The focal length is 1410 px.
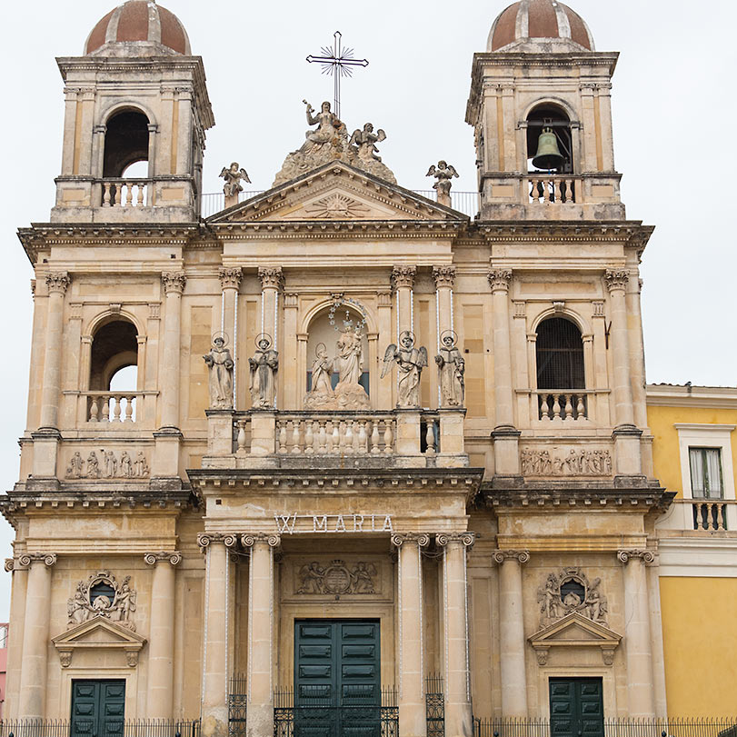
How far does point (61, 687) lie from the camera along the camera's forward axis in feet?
95.0

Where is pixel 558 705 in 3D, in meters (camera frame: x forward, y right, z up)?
(29.07, 3.91, -6.95)

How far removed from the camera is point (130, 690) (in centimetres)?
2898

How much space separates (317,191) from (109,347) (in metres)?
6.50

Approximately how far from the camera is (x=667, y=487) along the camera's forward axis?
3102cm

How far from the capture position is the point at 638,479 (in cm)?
3013

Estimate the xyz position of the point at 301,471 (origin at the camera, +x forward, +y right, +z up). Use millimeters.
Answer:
(27663, -1322, -2018)

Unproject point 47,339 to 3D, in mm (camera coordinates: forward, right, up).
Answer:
(31080, -7103, 645)

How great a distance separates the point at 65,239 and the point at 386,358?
8.18 meters

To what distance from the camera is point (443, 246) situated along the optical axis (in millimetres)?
31618

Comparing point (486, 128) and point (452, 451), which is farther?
point (486, 128)

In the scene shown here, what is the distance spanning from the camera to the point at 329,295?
31.8 meters

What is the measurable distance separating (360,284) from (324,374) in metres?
2.84

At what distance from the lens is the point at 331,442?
28322mm

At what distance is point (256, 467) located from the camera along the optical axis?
2774 cm

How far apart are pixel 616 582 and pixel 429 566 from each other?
4.06m

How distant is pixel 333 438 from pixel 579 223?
26.0 ft

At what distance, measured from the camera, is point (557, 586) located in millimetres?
29786

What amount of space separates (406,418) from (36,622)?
8.78 metres

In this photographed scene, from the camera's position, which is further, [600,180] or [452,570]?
[600,180]

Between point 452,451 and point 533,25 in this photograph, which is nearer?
point 452,451
